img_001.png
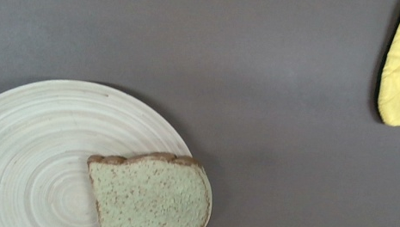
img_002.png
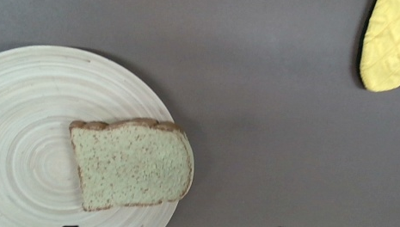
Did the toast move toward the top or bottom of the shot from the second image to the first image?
bottom
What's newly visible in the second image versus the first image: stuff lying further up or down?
down
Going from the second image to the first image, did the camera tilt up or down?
up
